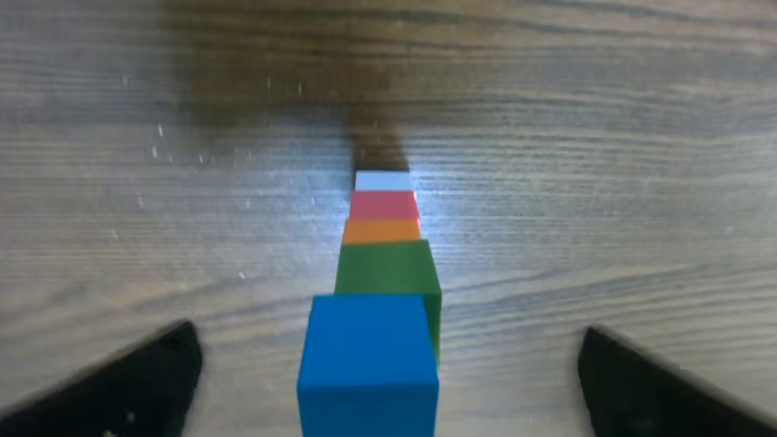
What distance along the pointing axis separates the jaws from the green cube @ (381, 267)? Measure in cm.
Answer:
1.6 centimeters.
By how much, and which way, is the green cube @ (381, 267) off to the side of the gripper? Measure in cm.
Answer:
Left: 0.2 centimeters.
Straight-line distance, gripper fingertips to the blue cube @ (368, 384)?
Options: 4.4 centimeters | 10.4 centimeters | 2.9 centimeters | 6.8 centimeters
Answer:
2.9 centimeters
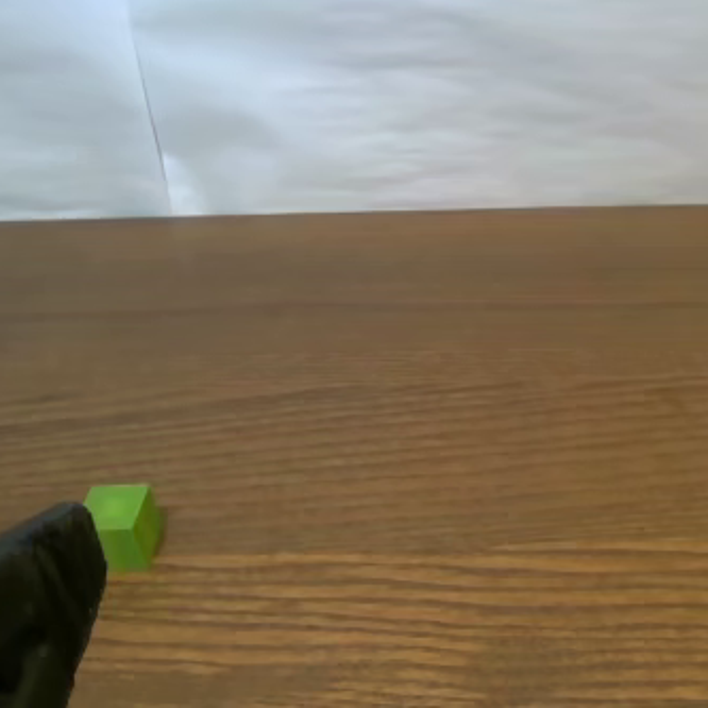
What distance along the pointing axis separates the jaws from the green cube?
Options: 15.6 centimeters | 6.3 centimeters | 9.9 centimeters
Answer:
15.6 centimeters
By how much, and which way, is the green cube off to the side of the gripper?
Options: left: 14.1 centimeters | right: 14.1 centimeters
Answer:
left: 14.1 centimeters
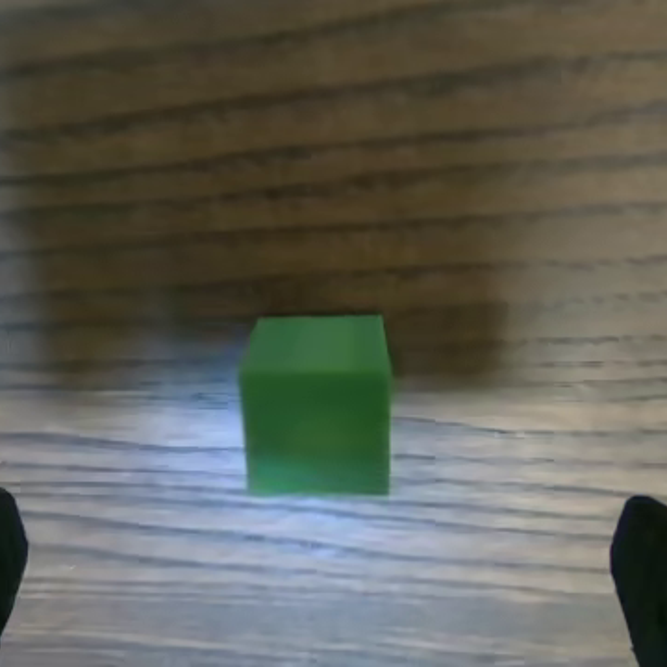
What distance along the pointing axis separates the jaws from the green cube?
Options: 9.5 centimeters | 5.2 centimeters | 1.5 centimeters | 2.8 centimeters
Answer:
1.5 centimeters
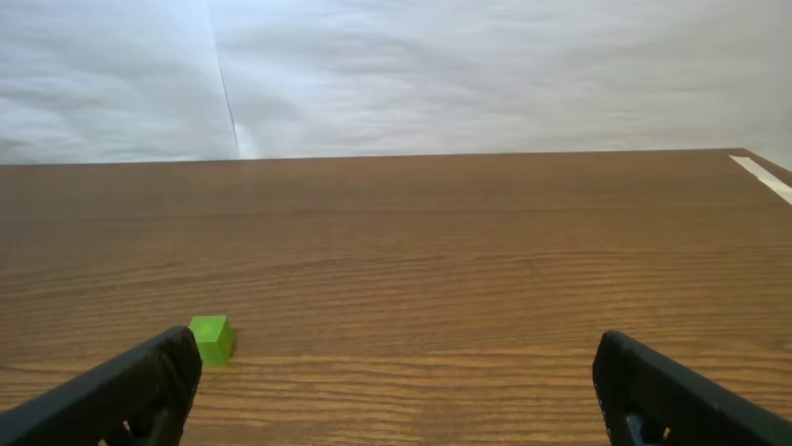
What distance along the pointing axis separates the jaws from the green cube?
Options: 108.9 centimeters | 29.8 centimeters | 15.6 centimeters | 57.0 centimeters
Answer:
15.6 centimeters
